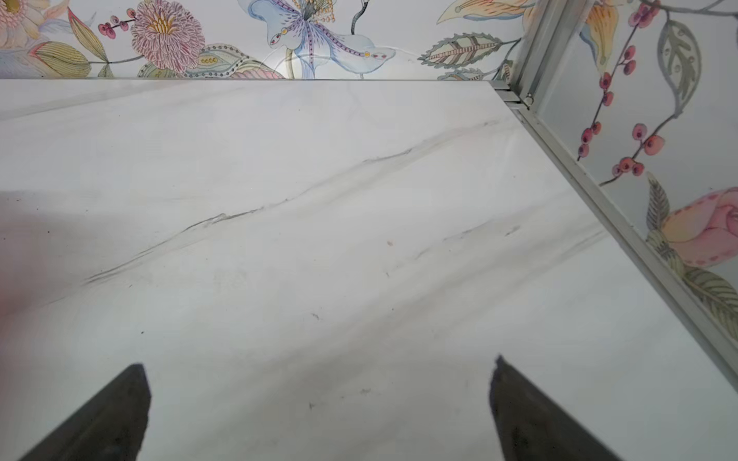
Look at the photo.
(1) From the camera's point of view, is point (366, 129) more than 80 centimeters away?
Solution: No
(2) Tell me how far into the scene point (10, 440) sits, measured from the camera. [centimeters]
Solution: ~14.6 centimeters
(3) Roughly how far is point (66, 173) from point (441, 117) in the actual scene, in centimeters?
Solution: ~35.8 centimeters
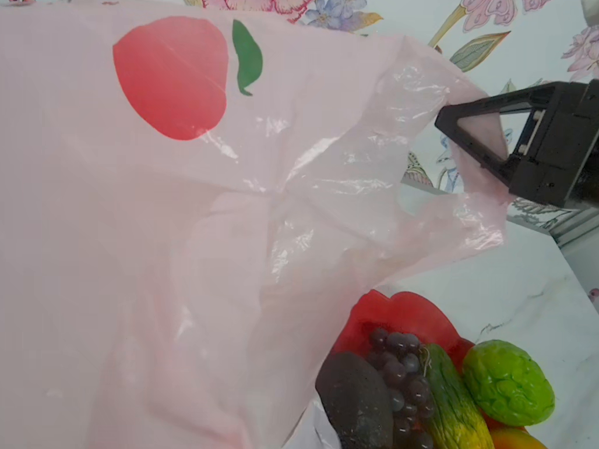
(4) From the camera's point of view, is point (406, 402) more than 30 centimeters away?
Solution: Yes
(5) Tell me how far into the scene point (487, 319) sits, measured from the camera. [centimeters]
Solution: ~59.0 centimeters
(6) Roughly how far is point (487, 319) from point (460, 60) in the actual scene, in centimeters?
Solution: ~33.4 centimeters
